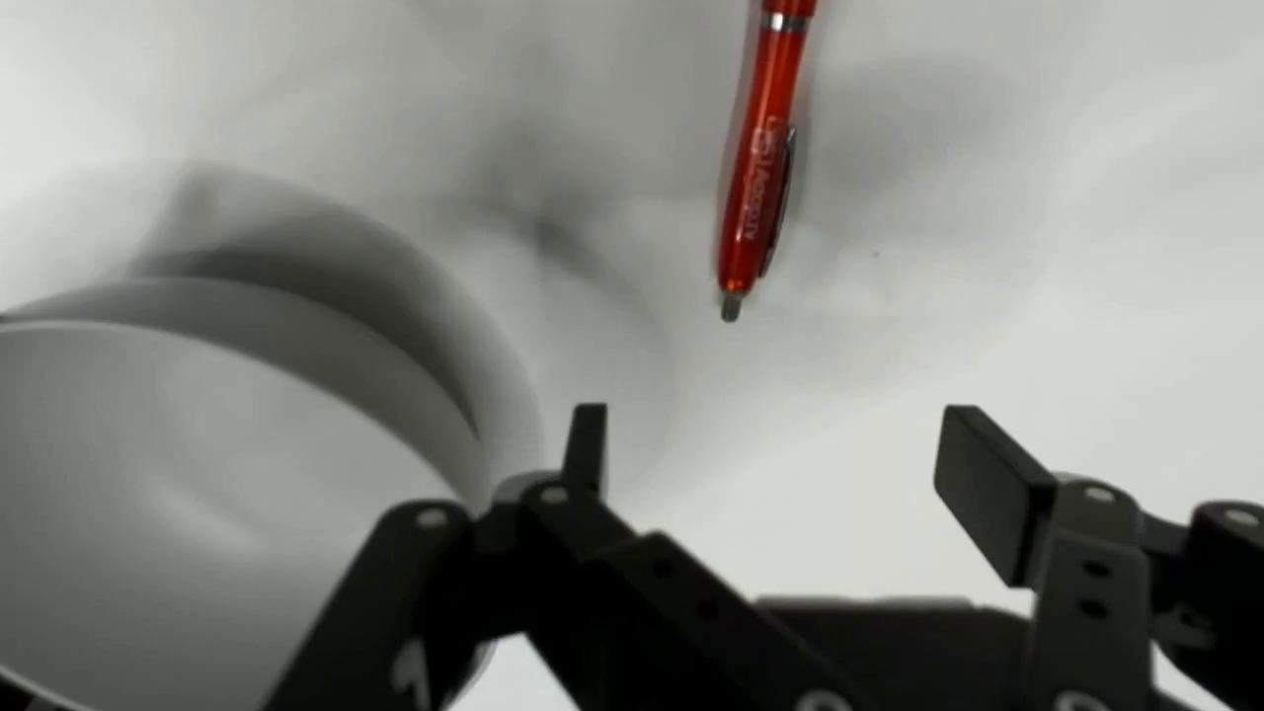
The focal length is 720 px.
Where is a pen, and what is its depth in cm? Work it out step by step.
Pixel: (763, 188)
Endpoints: (737, 154), (791, 164)
Size in the image = √((791 − 737)² + (164 − 154)²) = 55 px
True size ≈ 1.5 cm
Distance from the camera = focal length × true size / size in the image = 720 × 1.5 / 55 = 19.6 cm
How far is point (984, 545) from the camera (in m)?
0.142
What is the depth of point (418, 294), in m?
0.228
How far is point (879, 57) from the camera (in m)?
0.186
